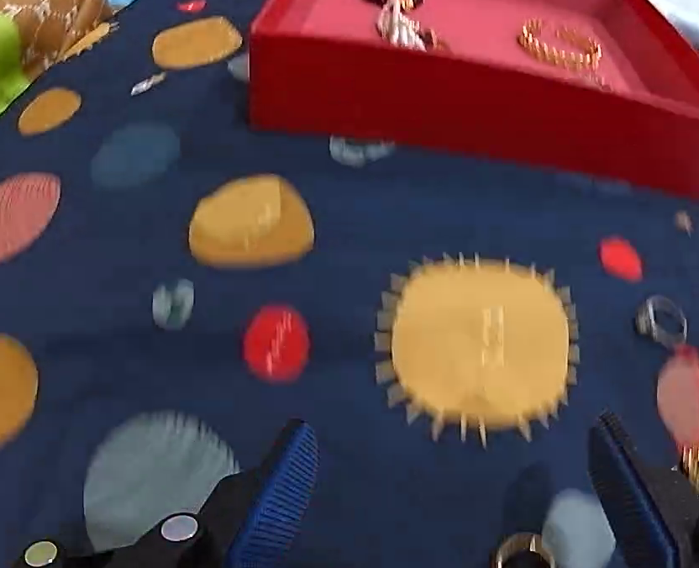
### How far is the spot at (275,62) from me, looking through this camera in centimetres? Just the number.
19.1

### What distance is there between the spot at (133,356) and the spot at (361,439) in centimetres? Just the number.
7.4

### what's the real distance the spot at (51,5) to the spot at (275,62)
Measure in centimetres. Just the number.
20.0

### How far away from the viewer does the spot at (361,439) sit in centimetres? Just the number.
14.0

